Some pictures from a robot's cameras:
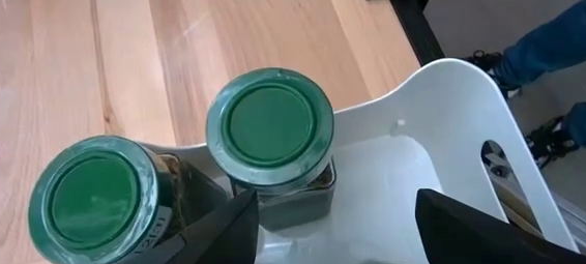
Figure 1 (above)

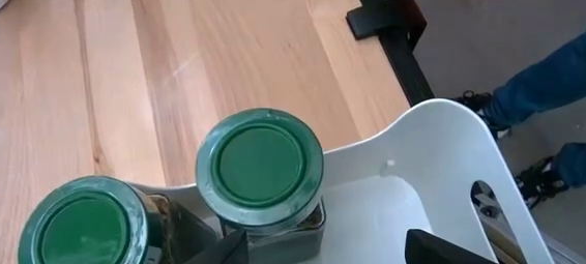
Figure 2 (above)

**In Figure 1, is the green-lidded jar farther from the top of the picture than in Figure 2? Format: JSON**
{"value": "no"}

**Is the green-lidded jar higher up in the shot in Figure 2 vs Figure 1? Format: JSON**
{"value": "no"}

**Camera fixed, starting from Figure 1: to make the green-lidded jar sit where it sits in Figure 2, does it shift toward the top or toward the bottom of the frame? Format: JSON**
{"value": "toward the bottom"}

